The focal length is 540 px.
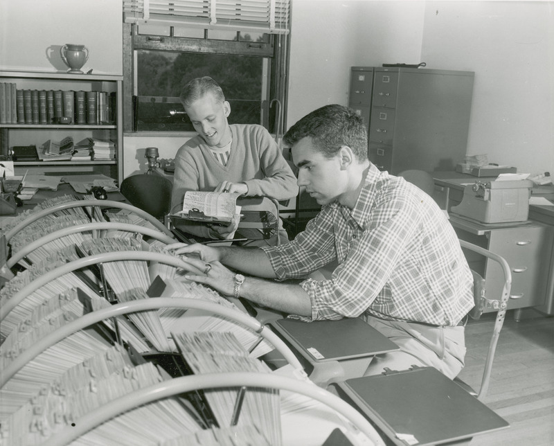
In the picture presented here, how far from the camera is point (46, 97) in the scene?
15.0 ft

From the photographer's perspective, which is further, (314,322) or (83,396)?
(314,322)

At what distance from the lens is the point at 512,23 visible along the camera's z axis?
13.9 ft

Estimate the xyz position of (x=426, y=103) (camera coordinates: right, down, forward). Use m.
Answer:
(1.35, -1.08, 4.87)

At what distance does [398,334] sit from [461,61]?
3914mm

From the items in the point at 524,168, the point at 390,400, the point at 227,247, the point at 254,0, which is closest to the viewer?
the point at 390,400

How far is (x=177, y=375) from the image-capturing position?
38.2 inches

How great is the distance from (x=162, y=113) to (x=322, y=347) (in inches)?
172

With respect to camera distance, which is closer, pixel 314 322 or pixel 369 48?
pixel 314 322

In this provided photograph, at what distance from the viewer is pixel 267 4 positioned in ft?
17.0

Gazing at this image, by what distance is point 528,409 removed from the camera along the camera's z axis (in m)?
2.58

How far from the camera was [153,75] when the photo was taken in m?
5.15

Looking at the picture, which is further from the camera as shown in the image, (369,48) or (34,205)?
(369,48)

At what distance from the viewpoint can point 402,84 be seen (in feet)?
15.6

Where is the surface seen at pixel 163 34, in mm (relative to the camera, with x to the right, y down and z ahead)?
(-1059, -1765, 5059)

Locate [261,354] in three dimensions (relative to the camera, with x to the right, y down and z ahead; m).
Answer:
(-0.03, 0.27, 1.10)

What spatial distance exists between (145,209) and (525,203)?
246 centimetres

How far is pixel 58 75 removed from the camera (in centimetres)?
444

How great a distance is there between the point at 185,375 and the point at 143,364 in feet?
0.50

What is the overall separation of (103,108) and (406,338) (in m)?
3.84

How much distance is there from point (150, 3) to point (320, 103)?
188cm

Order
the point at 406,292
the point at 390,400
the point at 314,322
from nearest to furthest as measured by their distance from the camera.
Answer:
1. the point at 390,400
2. the point at 314,322
3. the point at 406,292

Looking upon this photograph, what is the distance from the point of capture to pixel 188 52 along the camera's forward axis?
516 centimetres
